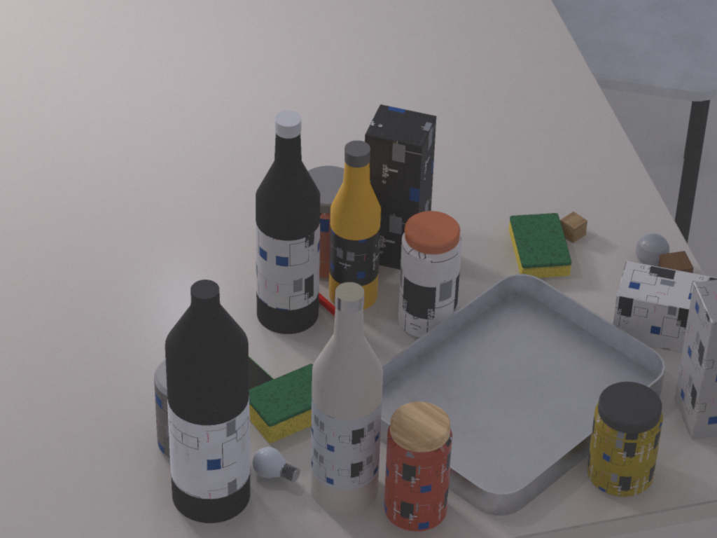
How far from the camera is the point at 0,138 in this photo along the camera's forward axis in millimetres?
3017

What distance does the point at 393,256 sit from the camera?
2.83m

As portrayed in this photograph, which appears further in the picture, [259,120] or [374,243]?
[259,120]

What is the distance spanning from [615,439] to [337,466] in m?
0.31

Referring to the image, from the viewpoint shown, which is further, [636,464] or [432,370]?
[432,370]

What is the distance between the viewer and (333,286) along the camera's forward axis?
277.3 cm

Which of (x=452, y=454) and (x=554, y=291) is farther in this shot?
(x=554, y=291)

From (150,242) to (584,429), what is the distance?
2.015 feet

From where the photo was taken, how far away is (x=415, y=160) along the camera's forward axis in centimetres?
271.7

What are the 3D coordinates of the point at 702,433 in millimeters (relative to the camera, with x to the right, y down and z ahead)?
(398, 190, 2627)

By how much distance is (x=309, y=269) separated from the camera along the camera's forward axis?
8.835 ft

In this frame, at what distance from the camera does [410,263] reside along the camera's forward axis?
2.67 meters

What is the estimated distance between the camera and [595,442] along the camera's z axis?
2531 millimetres

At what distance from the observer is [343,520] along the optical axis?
2.53 meters

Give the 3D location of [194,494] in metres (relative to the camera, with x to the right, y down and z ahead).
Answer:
(-0.180, 0.248, 2.493)

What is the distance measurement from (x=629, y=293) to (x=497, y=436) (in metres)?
0.25

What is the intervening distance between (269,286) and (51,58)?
2.070 ft
